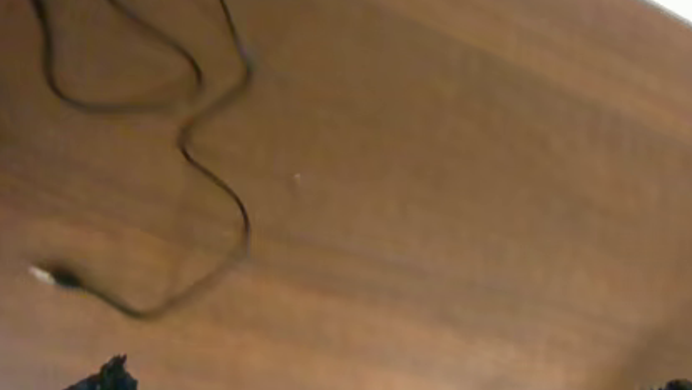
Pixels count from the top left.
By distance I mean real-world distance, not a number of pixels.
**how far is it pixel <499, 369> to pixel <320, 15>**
around 0.373 m

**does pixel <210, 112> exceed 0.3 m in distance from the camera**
yes

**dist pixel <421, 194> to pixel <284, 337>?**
around 0.178 m

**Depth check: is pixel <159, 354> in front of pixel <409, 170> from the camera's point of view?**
yes

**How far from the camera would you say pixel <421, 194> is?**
around 0.507 m

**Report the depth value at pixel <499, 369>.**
around 0.505 m

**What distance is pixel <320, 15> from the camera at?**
around 0.506 m

